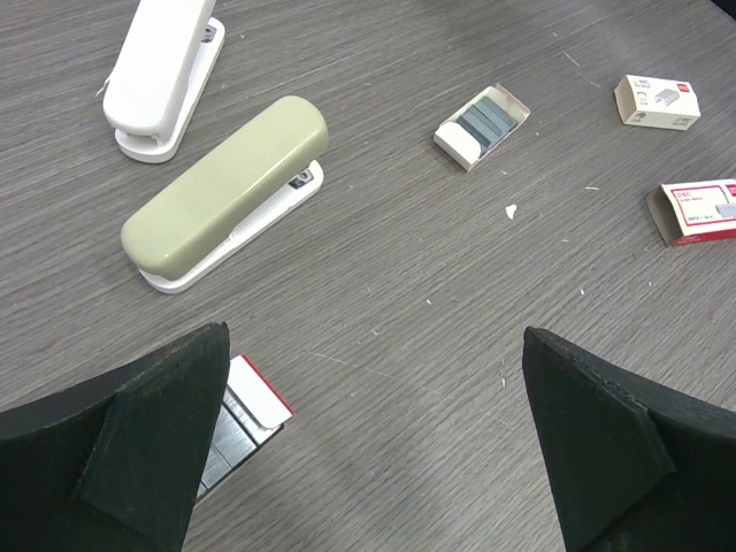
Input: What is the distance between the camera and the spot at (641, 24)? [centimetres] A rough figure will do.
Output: It's roughly 40 centimetres from the lens.
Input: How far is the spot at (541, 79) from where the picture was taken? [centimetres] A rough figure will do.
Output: 35 centimetres from the camera.
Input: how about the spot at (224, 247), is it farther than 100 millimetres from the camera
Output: yes
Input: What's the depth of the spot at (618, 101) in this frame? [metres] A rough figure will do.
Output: That's 0.35 metres.
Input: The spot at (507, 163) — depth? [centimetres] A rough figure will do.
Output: I'd say 31 centimetres.
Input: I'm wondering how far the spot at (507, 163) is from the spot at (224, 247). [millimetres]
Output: Roughly 181 millimetres in a straight line.
